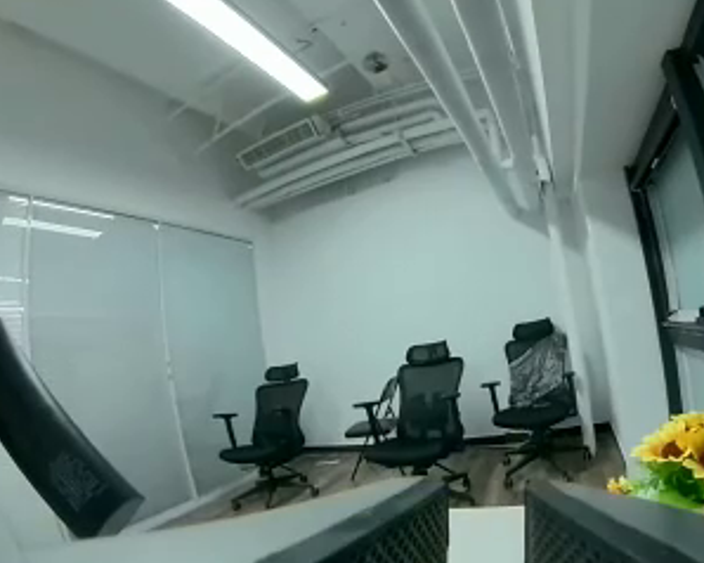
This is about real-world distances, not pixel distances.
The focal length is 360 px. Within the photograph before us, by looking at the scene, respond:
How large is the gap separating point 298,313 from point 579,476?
2968 millimetres

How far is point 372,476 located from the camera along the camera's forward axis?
275.4 centimetres

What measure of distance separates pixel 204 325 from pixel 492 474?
9.062 feet

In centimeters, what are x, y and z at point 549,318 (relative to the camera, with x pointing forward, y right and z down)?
(251.1, 154.4, 28.7)

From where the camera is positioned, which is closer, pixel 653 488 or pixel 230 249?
pixel 653 488

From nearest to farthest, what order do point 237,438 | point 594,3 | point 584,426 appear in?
point 594,3, point 584,426, point 237,438

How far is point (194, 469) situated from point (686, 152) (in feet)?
12.568

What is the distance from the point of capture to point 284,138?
3.349 meters

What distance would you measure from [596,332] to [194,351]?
133.37 inches

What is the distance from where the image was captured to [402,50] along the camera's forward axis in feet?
8.063

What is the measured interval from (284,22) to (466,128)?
1672 mm

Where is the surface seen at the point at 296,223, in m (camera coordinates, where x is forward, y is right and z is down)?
(3.980, -0.602, -0.614)

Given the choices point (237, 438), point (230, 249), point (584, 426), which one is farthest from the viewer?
point (230, 249)

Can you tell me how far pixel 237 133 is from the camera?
3.981m

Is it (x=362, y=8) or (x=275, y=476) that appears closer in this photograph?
(x=362, y=8)

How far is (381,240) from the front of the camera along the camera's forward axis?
3395mm

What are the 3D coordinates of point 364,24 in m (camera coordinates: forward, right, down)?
(2.240, -0.023, -1.749)

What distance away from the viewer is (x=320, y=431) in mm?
3613

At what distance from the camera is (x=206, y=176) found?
11.961 ft

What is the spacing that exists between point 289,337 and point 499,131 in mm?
2824

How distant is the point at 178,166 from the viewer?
11.101 ft

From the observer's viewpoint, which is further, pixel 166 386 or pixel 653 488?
pixel 166 386

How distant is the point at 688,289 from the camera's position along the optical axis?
1.043 metres
